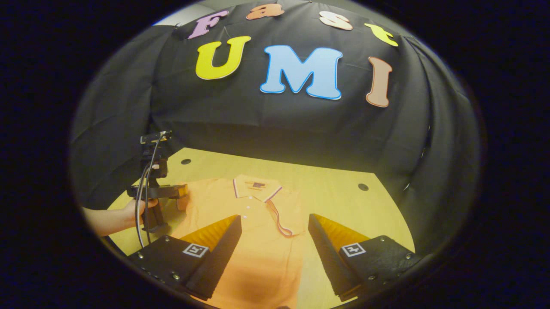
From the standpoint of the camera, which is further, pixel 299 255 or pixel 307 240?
pixel 307 240

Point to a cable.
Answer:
[146, 206]

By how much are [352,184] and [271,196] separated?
34.9cm

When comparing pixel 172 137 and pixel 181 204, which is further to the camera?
pixel 172 137

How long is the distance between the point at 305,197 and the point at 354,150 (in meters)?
0.386

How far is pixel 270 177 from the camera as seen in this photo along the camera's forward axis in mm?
528

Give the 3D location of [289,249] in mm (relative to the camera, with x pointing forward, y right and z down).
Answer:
(258, 33, 247)

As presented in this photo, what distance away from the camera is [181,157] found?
0.580 m

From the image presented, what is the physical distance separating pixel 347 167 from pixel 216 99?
0.774m

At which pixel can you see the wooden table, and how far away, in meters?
(343, 201), 0.415 meters

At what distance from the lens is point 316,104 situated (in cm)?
53.5

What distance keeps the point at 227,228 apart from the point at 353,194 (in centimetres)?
49.0

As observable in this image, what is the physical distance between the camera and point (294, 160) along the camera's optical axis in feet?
2.196

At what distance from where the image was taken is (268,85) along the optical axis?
52.6 cm

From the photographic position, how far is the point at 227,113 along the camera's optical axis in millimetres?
603

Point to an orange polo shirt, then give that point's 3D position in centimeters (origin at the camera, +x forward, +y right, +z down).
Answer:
(258,253), at (24.2, -4.0, 24.9)

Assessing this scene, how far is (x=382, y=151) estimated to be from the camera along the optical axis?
0.570 metres

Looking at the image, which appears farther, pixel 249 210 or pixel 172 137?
pixel 172 137

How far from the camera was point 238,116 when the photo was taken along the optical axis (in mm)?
604

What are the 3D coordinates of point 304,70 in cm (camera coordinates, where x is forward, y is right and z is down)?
(47.0, 12.7, -43.1)
